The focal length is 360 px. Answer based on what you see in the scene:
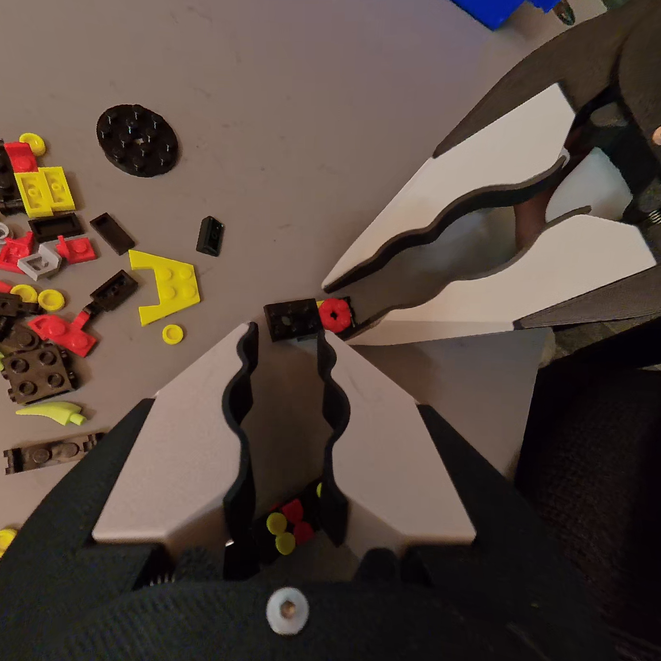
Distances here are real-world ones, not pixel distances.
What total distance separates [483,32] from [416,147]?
146 mm

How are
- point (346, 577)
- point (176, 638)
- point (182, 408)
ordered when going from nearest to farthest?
point (176, 638)
point (182, 408)
point (346, 577)

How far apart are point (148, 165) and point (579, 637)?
0.192m

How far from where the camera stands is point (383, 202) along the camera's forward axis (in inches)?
8.51

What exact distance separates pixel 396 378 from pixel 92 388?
0.452 ft

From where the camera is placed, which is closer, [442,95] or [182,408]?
[182,408]

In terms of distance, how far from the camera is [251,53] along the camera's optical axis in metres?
0.200

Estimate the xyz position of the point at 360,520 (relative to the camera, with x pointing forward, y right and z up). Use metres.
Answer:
(0.066, 0.006, -0.037)

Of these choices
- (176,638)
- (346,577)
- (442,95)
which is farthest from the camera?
(442,95)

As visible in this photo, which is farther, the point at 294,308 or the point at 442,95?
the point at 442,95

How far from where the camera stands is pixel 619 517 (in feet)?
0.564

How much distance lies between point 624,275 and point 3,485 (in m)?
0.209

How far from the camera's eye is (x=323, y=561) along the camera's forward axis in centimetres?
14.2

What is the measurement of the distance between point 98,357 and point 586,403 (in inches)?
10.68

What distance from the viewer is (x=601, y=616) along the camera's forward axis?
0.145m

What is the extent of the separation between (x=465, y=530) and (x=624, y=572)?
5.88 inches

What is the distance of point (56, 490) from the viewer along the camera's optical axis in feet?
0.206

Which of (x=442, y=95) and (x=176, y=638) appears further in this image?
(x=442, y=95)

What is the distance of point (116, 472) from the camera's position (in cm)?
6.8

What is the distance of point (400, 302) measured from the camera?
202 millimetres

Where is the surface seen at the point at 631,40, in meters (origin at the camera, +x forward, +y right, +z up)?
(0.126, 0.087, 0.084)

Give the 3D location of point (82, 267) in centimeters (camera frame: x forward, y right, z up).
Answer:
(13.2, -9.7, 2.4)

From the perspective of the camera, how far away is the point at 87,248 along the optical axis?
13.1 cm
